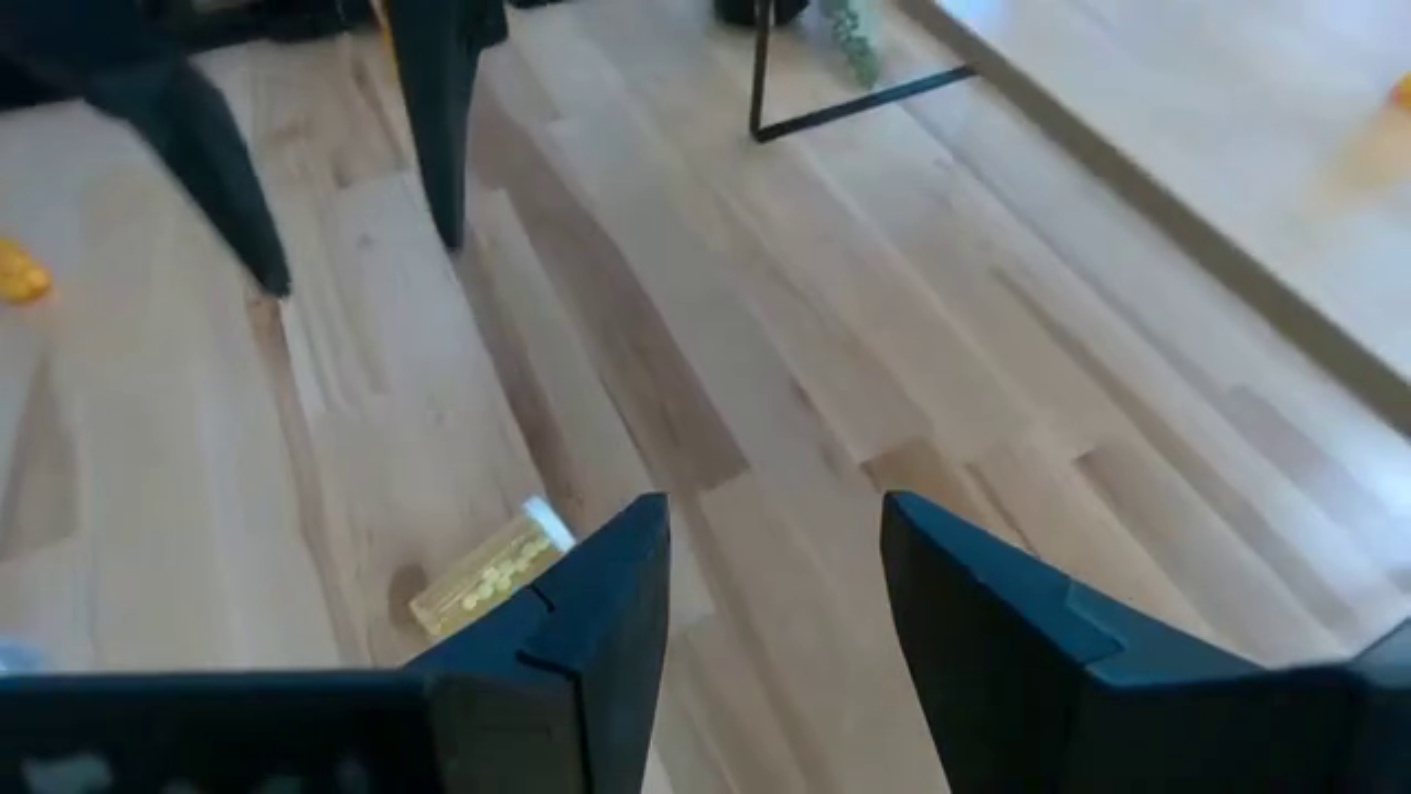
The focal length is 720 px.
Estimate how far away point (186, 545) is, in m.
0.30
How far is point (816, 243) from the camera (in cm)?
40.8
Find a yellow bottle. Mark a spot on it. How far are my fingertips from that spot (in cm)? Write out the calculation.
Where the fingertips would meet: pixel (789, 520), depth ≈ 10.9 cm
Yellow bottle: pixel (488, 567), depth ≈ 29.6 cm
Ahead = object depth − fingertip depth = 29.6 − 10.9 = 18.7 cm
Right of the fingertips ≈ -10.7 cm
Down from the fingertips ≈ 5.2 cm
Total distance = √(ahead² + right² + down²) = √(18.7² + (-10.7)² + 5.2²) = 22.2 cm
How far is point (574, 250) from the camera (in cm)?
39.8
